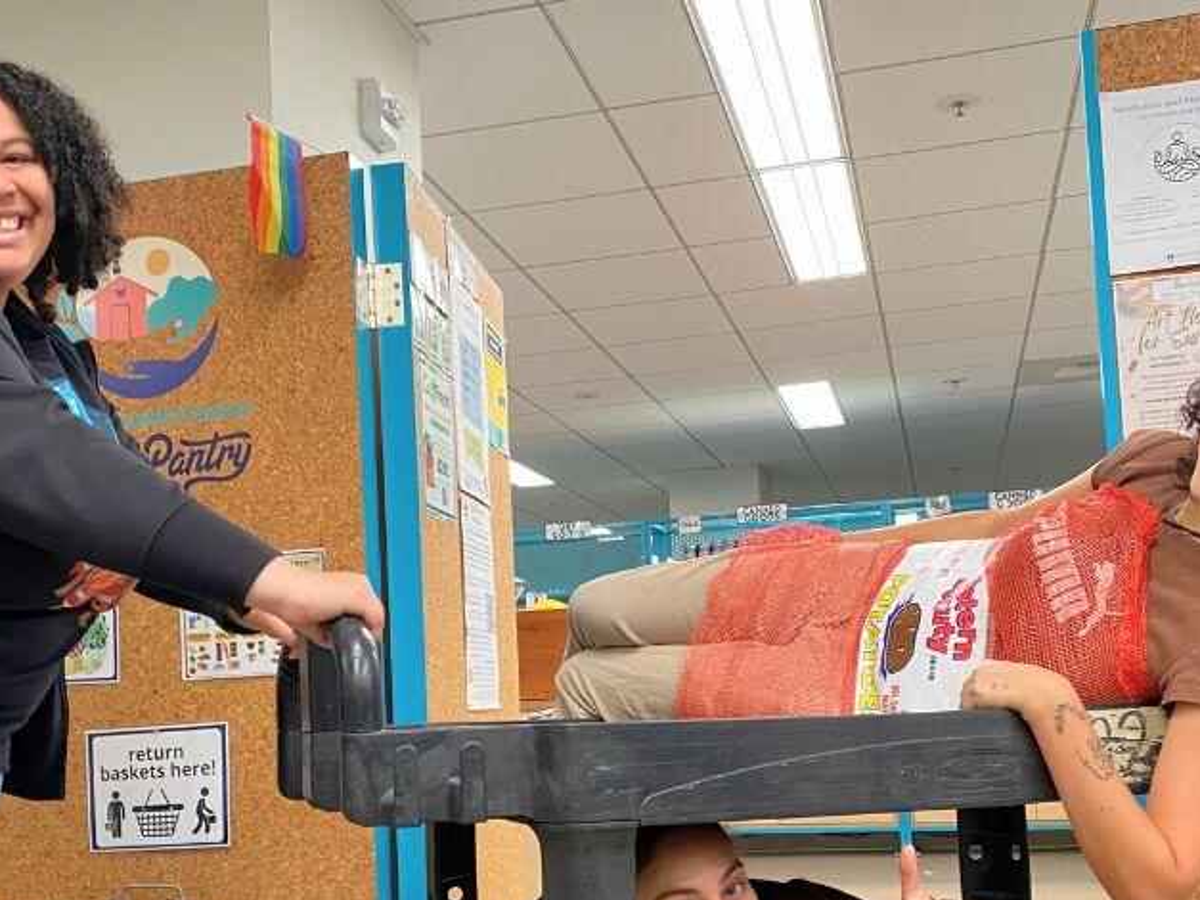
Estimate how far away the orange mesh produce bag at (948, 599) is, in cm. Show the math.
Endpoints: (702, 611), (1147, 596)
Physical size ≈ 36.5 cm
Apparent size = √((1147 − 702)² + (611 − 596)²) = 445 px
Focal length ≈ 1320 px
Distance from the camera = focal length × physical size / apparent size = 1320 × 36.5 / 445 = 108.3 cm
